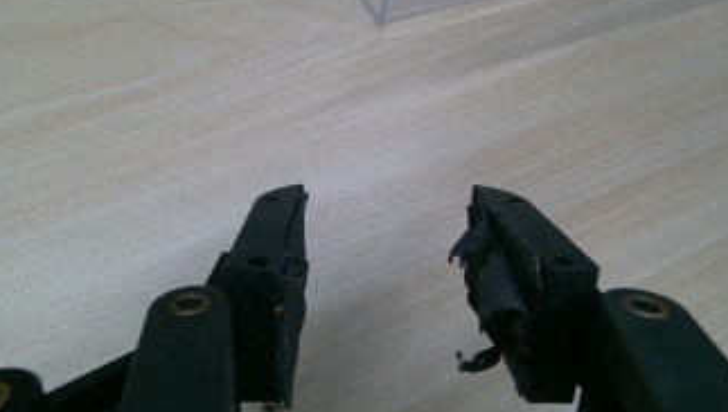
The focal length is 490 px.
Out of the point at (25, 30) and the point at (206, 298), which is closer in?
Options: the point at (206, 298) | the point at (25, 30)

the point at (206, 298)

How far from the camera would you say the point at (508, 210) is?
Options: 9.2 cm | 13.9 cm | 6.1 cm | 21.1 cm

9.2 cm

need distance the point at (206, 298) to the point at (508, 210)
Options: 1.0 cm | 5.6 cm | 1.8 cm | 3.1 cm

5.6 cm

Of the point at (485, 181) and the point at (285, 264), which sits deeper in the scene?
Options: the point at (285, 264) | the point at (485, 181)

the point at (485, 181)

Tell me the distance from the viewpoint to the point at (170, 174).
Options: 31.7 cm | 9.6 cm | 21.3 cm | 14.3 cm

14.3 cm

what is distance of the point at (521, 266) to the camera
Options: 1.9 cm | 3.9 cm | 8.1 cm | 16.9 cm

8.1 cm

How much is the distance from the point at (521, 266) to the point at (170, 174)?
Options: 55.0 cm | 10.6 cm | 18.3 cm | 31.8 cm

10.6 cm

